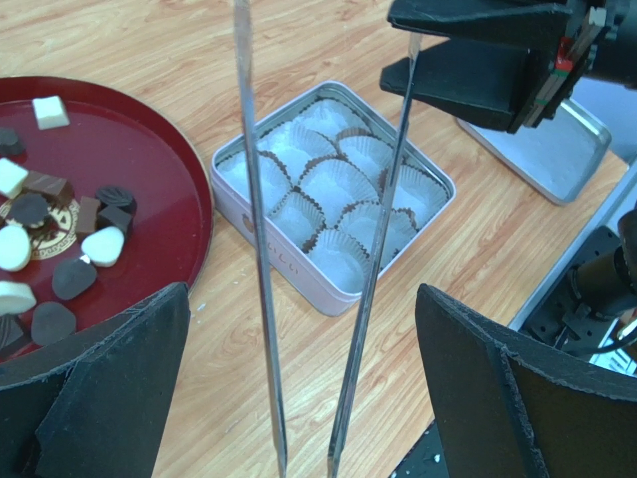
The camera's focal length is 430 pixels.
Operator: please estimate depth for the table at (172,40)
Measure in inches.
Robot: The table at (172,40) sits about 19.9 in away.
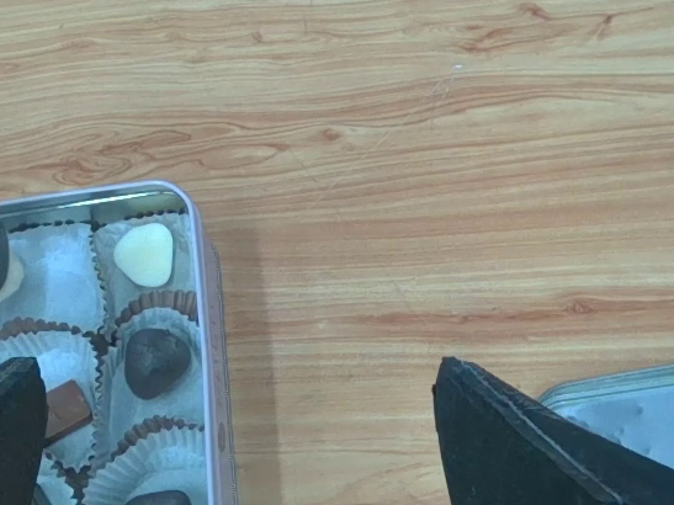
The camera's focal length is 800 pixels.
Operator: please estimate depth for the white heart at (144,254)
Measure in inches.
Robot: The white heart at (144,254) sits about 15.5 in away.
